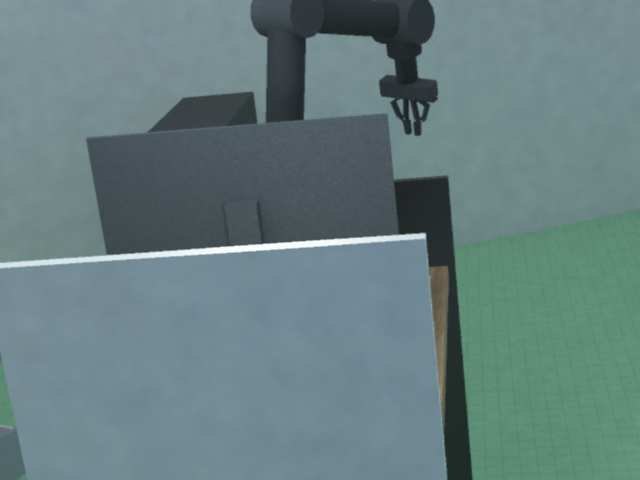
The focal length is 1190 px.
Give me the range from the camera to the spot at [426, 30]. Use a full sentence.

The distance from the camera to the spot at [426, 30] is 239 centimeters.

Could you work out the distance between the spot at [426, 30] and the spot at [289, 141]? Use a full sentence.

The actual distance between the spot at [426, 30] and the spot at [289, 141] is close to 56 centimeters.

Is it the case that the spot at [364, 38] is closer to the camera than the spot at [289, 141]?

Nope.

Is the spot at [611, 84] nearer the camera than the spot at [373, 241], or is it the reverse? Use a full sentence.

The spot at [611, 84] and the spot at [373, 241] differ in depth, and the closer of them is the spot at [373, 241].

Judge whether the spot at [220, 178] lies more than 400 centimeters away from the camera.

Nope.

